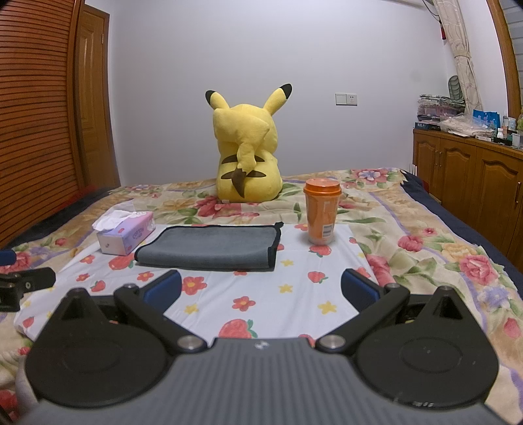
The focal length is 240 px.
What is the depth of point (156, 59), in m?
1.544
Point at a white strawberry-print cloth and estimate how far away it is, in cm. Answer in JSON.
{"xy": [298, 298], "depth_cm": 36.8}
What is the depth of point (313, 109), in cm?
166.4
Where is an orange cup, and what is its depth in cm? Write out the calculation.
Location: (322, 192)
Edges: (307, 211), (337, 211)
Apparent size = 337 − 307 = 30 px
Actual size ≈ 6.5 cm
Depth = focal length × actual size / apparent size = 240 × 6.5 / 30 = 52.0 cm
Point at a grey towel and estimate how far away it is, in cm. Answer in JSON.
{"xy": [222, 248], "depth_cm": 50.6}
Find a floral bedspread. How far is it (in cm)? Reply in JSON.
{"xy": [407, 247], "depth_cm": 51.1}
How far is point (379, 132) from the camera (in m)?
1.674
